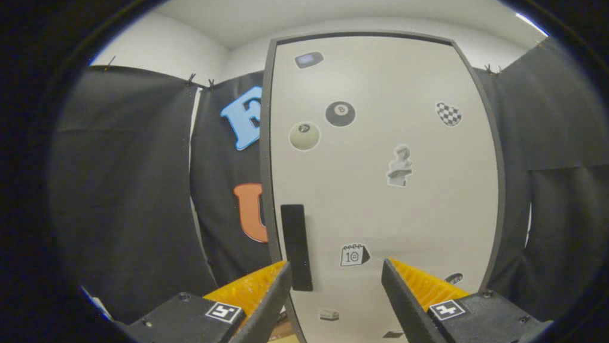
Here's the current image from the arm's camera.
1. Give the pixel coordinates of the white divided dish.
white divided dish not found
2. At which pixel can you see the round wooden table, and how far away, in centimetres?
not in the image
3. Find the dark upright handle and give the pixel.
296,248
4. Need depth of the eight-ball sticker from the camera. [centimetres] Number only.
25.7
